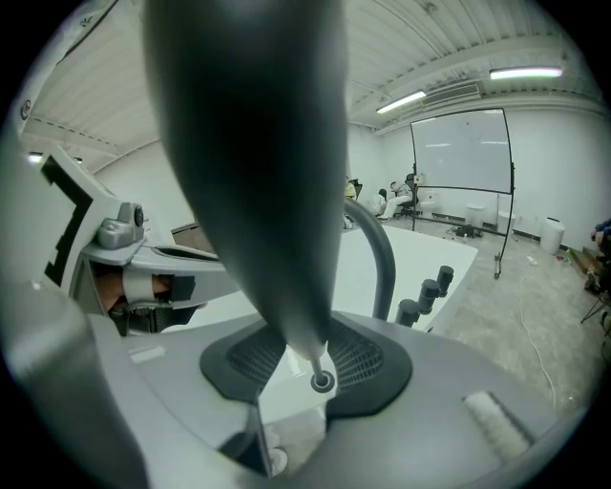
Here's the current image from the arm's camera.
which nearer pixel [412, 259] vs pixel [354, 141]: pixel [412, 259]
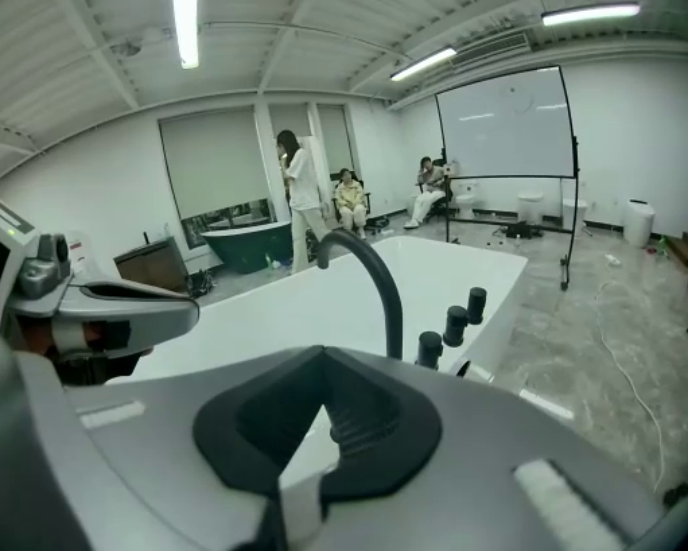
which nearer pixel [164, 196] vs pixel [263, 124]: pixel [164, 196]
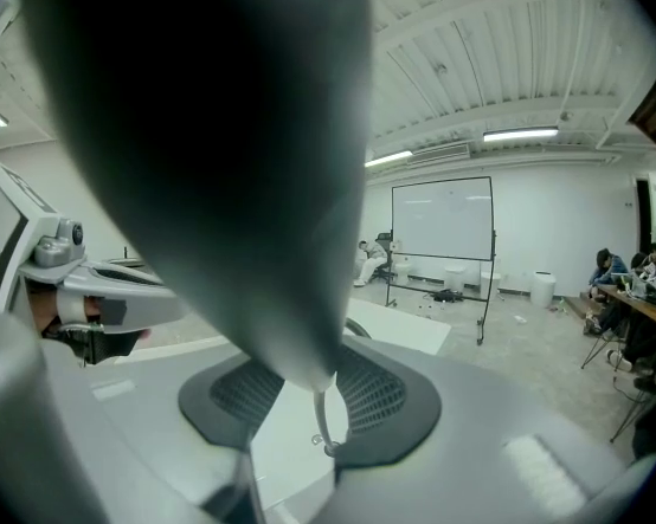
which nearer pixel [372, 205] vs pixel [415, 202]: pixel [415, 202]
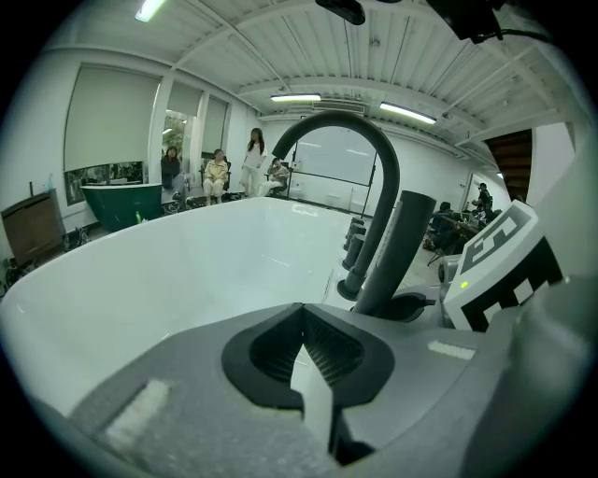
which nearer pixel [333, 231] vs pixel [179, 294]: pixel [179, 294]
